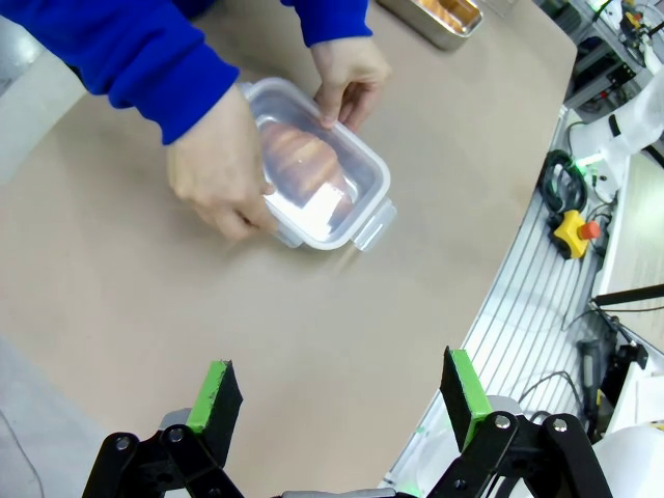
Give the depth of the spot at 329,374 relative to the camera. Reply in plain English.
Depth: 41.8 cm.

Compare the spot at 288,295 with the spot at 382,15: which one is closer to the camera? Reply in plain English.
The spot at 288,295 is closer.

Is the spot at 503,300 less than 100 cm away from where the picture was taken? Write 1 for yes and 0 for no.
1

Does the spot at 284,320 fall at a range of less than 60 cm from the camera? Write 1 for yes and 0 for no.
1

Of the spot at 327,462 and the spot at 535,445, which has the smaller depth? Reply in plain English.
The spot at 535,445 is in front.

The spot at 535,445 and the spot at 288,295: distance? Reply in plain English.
approx 35.0 cm

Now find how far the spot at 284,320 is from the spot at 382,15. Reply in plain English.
52.3 cm

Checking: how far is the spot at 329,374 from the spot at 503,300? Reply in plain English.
Roughly 39.1 cm in a straight line.

